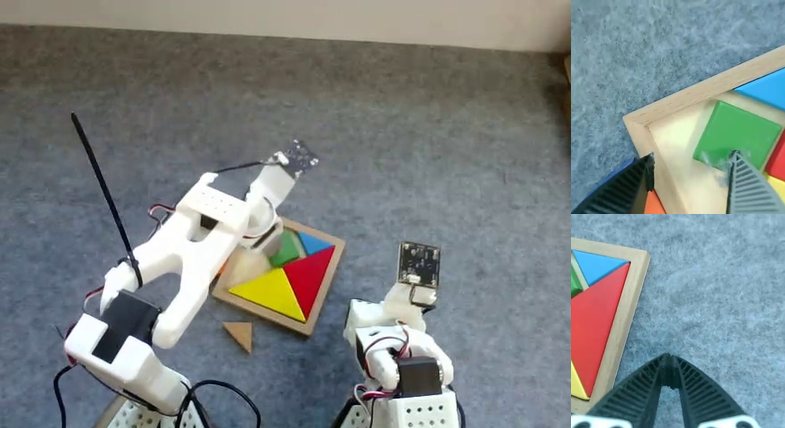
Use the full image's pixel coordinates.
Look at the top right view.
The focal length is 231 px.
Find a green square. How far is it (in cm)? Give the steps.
Pixel: (738, 133)
Opposite edges: (705, 128), (768, 154)
Span in the image = sqrt((768 - 705)^2 + (154 - 128)^2) = 68 px
Physical span: about 3.5 cm
Depth = focal length * physical span / span in the image = 231 * 3.5 / 68 = 11.9 cm
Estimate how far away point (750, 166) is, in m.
0.109
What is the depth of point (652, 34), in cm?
12.5
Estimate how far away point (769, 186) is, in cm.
9.6
